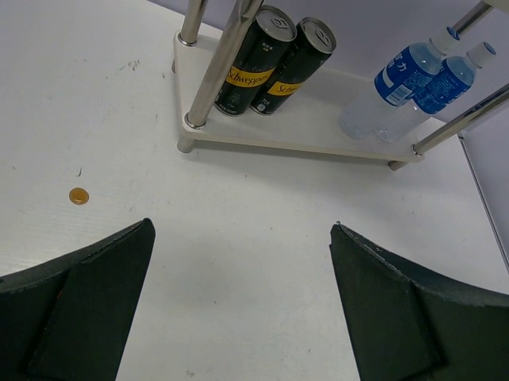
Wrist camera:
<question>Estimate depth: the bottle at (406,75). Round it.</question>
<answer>~0.44 metres</answer>
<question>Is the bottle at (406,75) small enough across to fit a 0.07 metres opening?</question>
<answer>yes</answer>
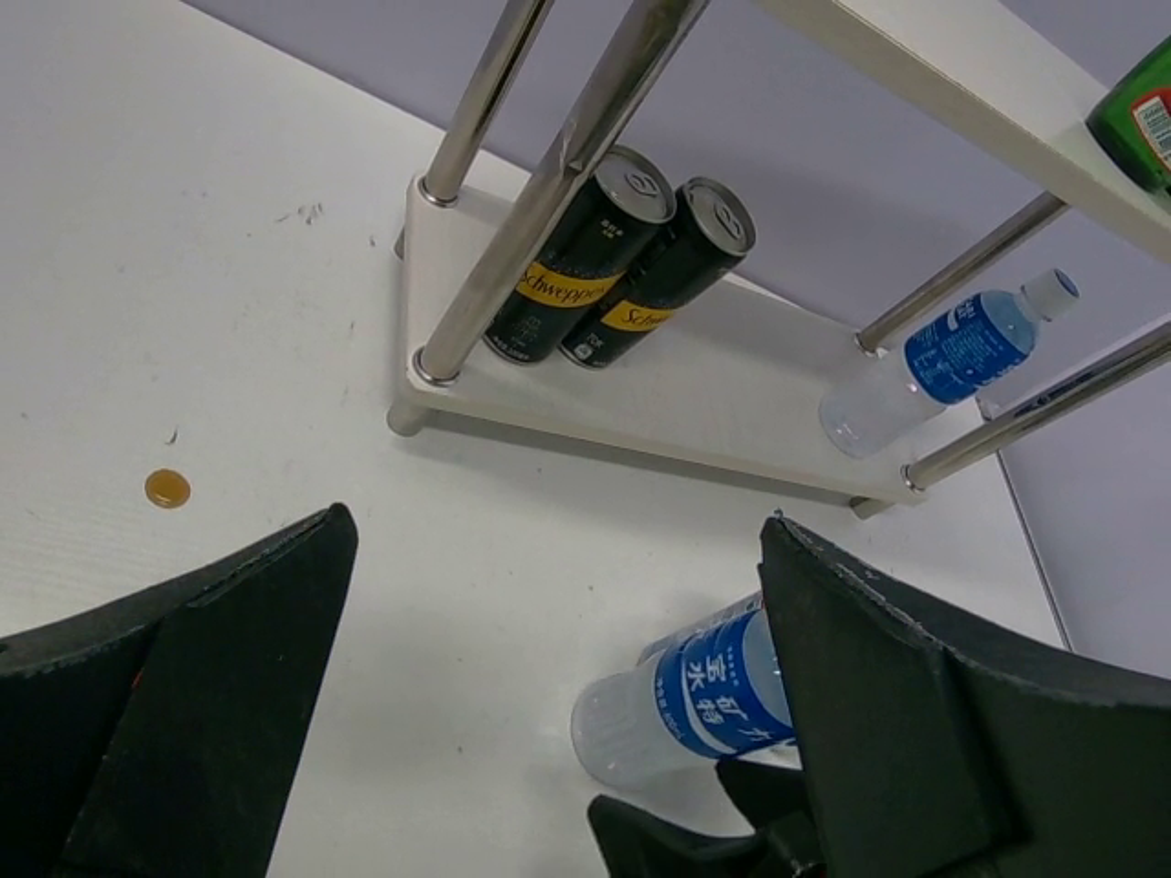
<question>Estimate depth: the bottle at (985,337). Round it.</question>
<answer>~0.52 metres</answer>
